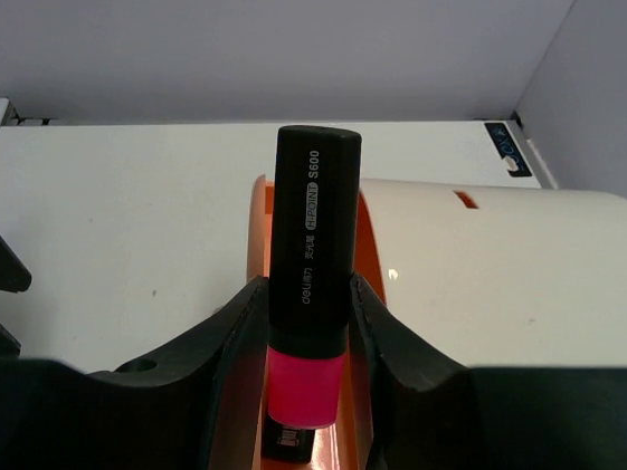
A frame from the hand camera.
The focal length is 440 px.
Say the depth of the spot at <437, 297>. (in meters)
roughly 0.178 m
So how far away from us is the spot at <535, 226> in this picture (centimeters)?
roughly 20.9 cm
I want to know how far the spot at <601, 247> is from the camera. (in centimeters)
roughly 20.3 cm
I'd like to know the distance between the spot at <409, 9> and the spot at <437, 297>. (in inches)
roughly 19.3 in
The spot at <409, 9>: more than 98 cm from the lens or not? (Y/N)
N
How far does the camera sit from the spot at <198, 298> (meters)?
roughly 0.445 m
